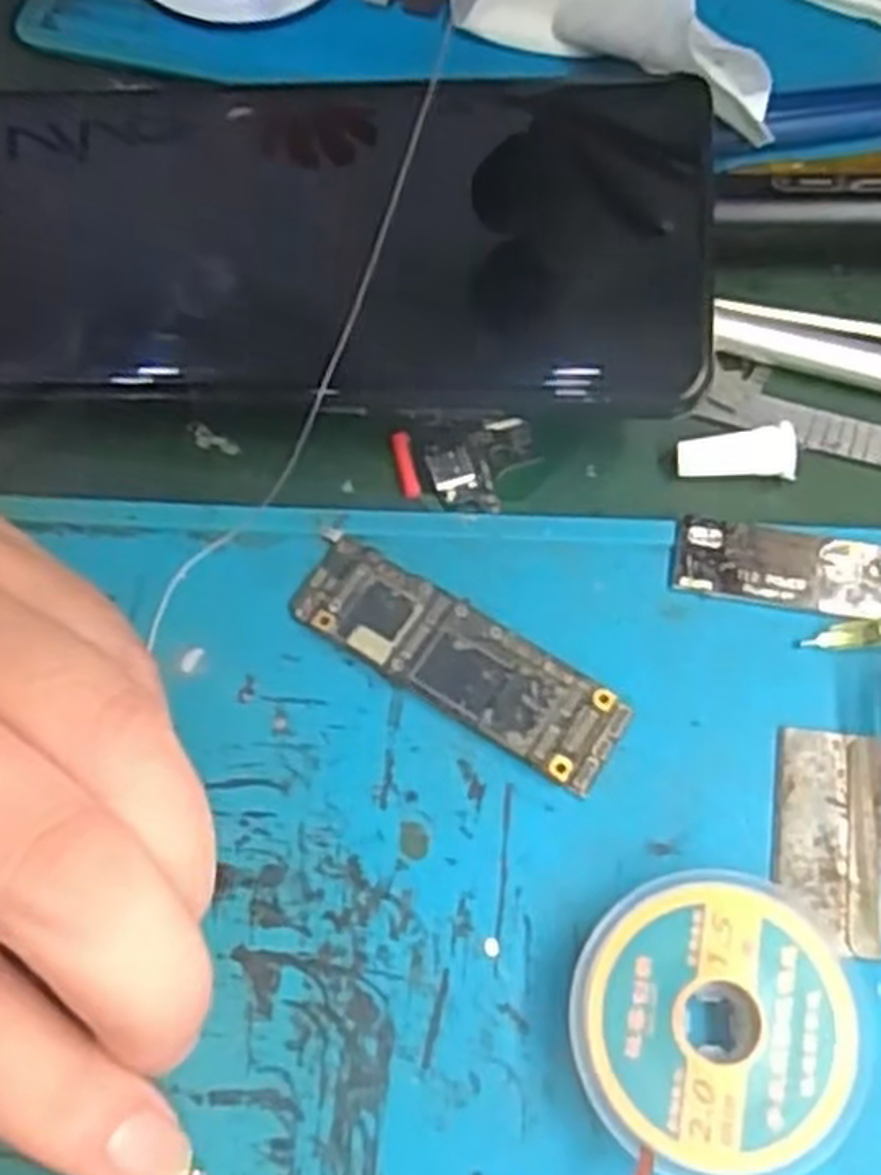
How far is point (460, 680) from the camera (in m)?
0.203
